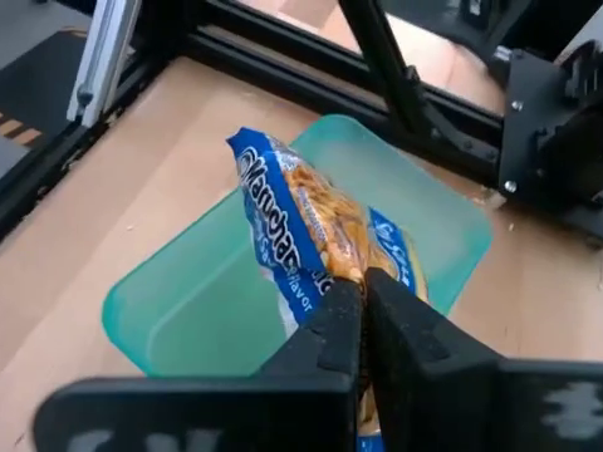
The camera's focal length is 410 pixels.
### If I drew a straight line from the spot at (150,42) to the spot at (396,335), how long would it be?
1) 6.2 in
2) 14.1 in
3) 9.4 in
2) 14.1 in

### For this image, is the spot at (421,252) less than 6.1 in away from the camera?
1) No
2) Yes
1) No

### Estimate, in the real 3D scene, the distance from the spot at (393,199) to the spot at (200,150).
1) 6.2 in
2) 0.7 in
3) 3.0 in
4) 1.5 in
1) 6.2 in

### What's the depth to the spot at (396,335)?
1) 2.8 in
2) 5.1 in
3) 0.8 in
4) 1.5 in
1) 2.8 in

